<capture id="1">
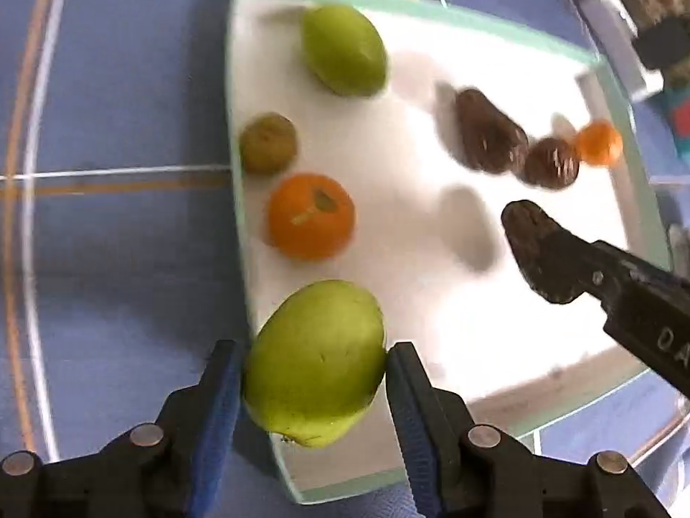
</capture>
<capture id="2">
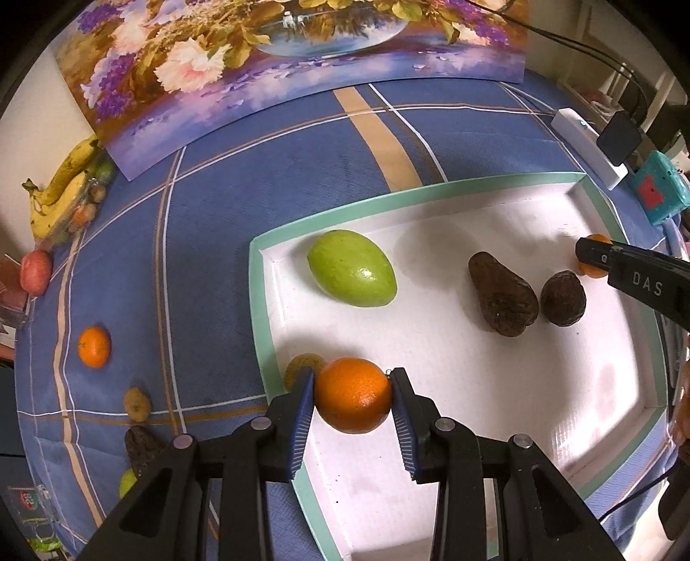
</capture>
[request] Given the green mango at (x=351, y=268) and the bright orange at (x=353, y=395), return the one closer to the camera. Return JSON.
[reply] {"estimate": "bright orange"}
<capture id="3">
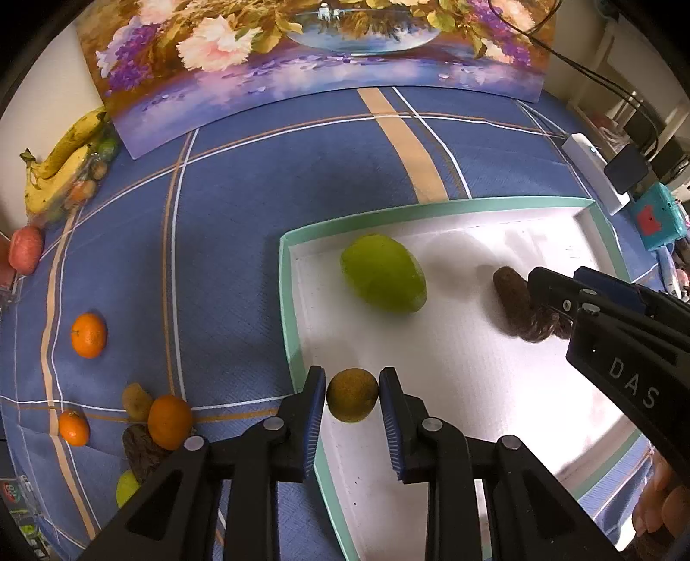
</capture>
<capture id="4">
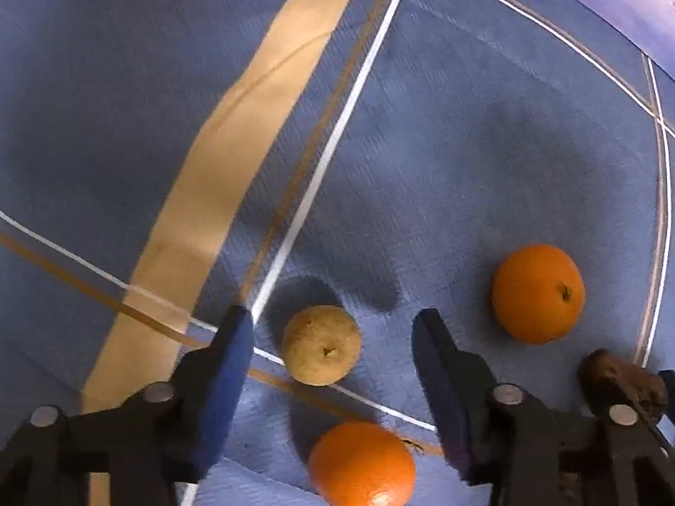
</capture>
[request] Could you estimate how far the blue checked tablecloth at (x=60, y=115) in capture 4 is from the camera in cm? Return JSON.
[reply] {"estimate_cm": 13.7}
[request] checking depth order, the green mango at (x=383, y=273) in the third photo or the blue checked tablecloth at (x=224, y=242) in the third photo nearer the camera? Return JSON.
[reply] {"estimate": "green mango"}
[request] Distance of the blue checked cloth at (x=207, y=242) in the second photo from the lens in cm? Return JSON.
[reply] {"estimate_cm": 18.6}
